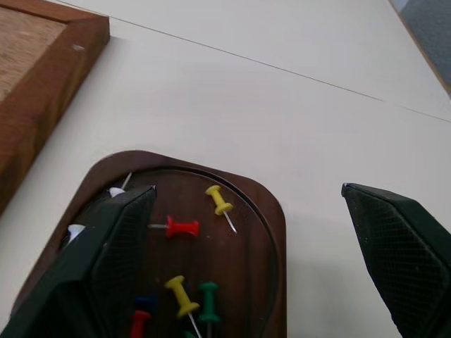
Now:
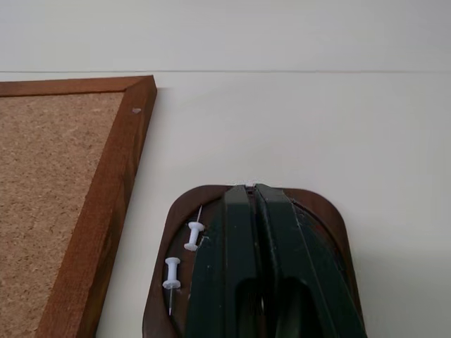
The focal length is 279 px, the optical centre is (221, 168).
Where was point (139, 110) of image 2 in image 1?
[81, 48]
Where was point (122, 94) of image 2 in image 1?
[64, 26]
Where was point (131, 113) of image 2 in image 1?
[69, 49]
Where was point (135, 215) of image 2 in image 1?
[44, 168]
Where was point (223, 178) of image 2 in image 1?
[164, 150]
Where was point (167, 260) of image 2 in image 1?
[71, 228]
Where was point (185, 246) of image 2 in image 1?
hidden
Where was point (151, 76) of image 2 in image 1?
[107, 18]
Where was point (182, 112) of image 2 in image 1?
[133, 68]
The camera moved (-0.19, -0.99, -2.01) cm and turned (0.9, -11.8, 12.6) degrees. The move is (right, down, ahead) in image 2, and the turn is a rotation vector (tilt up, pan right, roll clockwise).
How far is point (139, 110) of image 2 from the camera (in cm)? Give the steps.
Same point in image 1: (81, 48)
Lens distortion: small
Without the rotation = (81, 48) rotated by (-0.9, 11.8, -12.6) degrees = (128, 87)
Parallax in y = 87 - 110 = -23 px
Pixels from centre = 87 - 168 = -81 px
Depth = (focal length * move down - pixels from centre * move ahead) / parallax = (279 * (-0.99) - (-81) * (-2.01)) / (-23) = (-276.21 - 162.81) / (-23) = -439.02 / (-23) = 19.1 cm
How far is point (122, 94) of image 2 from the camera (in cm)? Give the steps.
Same point in image 1: (64, 26)
Lens distortion: small
Without the rotation = (64, 26) rotated by (-0.9, 11.8, -12.6) degrees = (110, 72)
Parallax in y = 72 - 94 = -22 px
Pixels from centre = 72 - 168 = -96 px
Depth = (focal length * move down - pixels from centre * move ahead) / parallax = (279 * (-0.99) - (-96) * (-2.01)) / (-22) = (-276.21 - 192.96) / (-22) = -469.17 / (-22) = 21.3 cm
